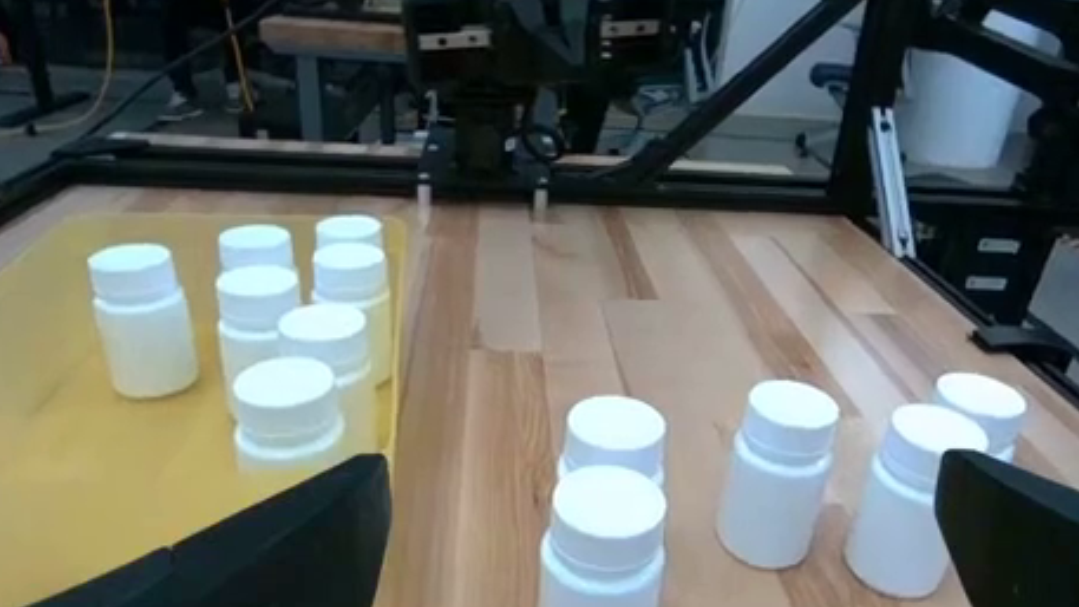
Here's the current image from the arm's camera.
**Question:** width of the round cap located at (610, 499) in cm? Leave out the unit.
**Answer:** 3.3

